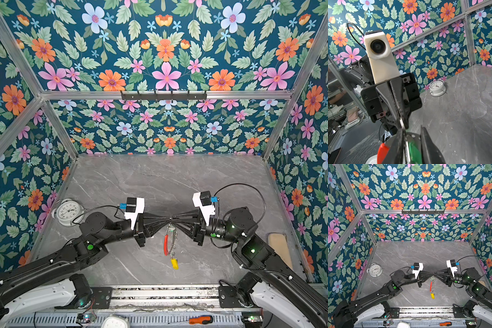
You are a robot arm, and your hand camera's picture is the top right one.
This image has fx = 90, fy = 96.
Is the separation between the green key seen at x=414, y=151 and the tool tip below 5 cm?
yep
